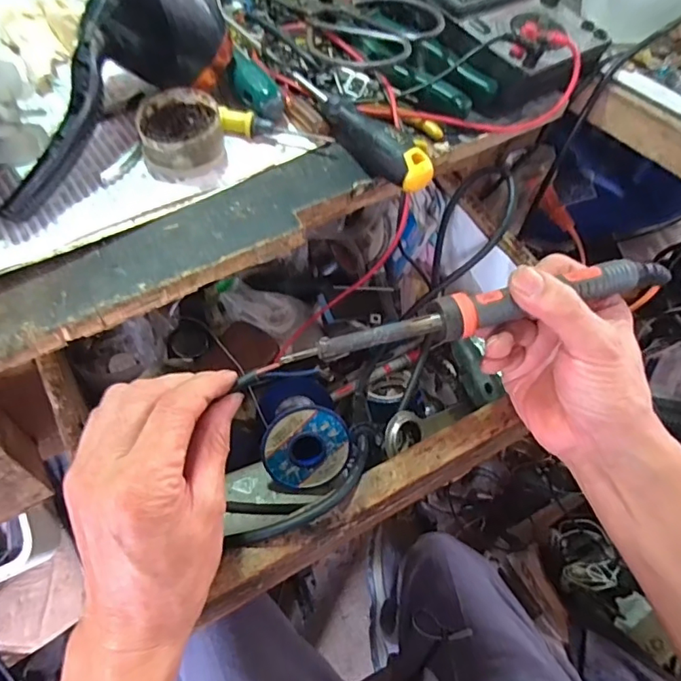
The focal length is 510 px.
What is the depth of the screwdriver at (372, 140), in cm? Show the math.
Edges: (294, 78), (433, 177)
Real size parallel to the image plane ≈ 12.0 cm
Apparent size = √((433 - 294)² + (177 - 78)²) = 171 px
Distance = focal length · real size / apparent size = 510 · 12.0 / 171 = 35.8 cm
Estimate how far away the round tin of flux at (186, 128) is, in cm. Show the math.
Edges: (180, 88), (180, 180)
Real size parallel to the image plane ≈ 6.3 cm
Apparent size = 180 - 88 = 92 px
Distance = focal length · real size / apparent size = 510 · 6.3 / 92 = 34.9 cm
